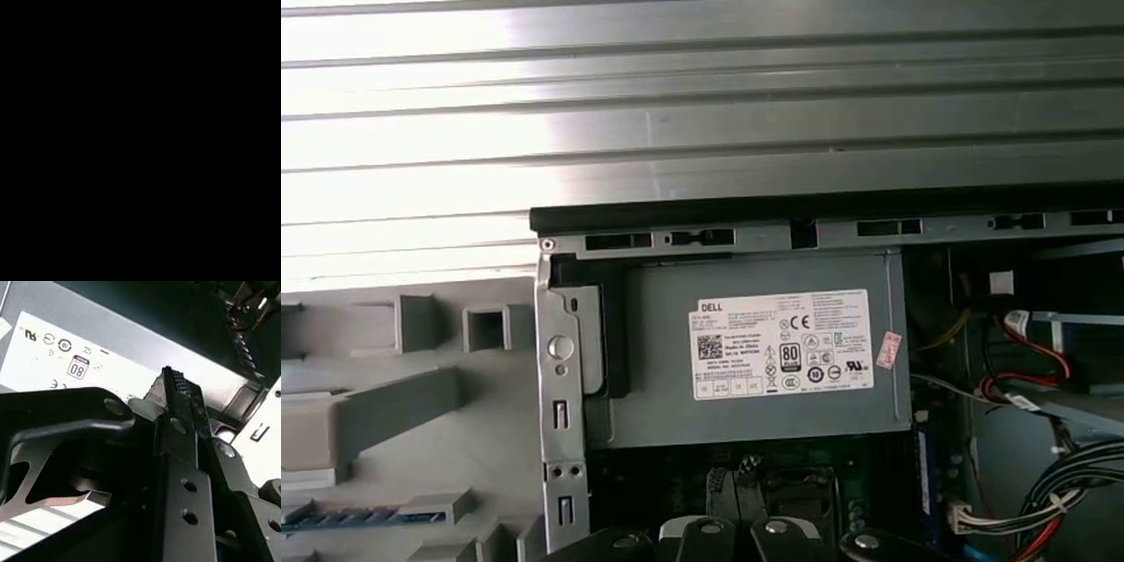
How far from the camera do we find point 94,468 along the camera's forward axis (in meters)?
0.11

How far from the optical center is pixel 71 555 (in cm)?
7.4

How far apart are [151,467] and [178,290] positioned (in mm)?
235

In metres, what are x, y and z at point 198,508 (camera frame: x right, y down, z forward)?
(0.012, 0.018, 0.089)

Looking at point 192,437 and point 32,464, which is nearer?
point 32,464

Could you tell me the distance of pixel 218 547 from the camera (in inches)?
3.63

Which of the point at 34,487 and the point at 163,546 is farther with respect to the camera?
the point at 34,487

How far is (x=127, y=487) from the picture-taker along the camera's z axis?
117mm

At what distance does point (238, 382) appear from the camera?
0.22 metres

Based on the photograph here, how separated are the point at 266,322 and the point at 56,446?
20.0cm

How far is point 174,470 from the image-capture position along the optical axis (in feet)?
0.32

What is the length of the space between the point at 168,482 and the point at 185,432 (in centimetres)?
3.5

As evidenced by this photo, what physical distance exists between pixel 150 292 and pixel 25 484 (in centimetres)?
19.5

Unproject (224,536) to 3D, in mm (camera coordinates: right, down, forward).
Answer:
(19, 26, 99)

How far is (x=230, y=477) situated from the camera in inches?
4.38

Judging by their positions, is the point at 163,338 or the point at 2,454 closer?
the point at 2,454

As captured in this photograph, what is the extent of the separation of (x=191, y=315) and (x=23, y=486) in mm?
195

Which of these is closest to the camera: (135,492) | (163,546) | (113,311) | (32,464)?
(163,546)

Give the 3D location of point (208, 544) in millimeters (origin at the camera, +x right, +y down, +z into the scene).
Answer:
(12, 23, 79)

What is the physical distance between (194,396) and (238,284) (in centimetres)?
21.1

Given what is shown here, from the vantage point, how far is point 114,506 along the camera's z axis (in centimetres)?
9.3

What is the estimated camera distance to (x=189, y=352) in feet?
0.70

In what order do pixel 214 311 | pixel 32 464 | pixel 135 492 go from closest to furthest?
1. pixel 32 464
2. pixel 135 492
3. pixel 214 311
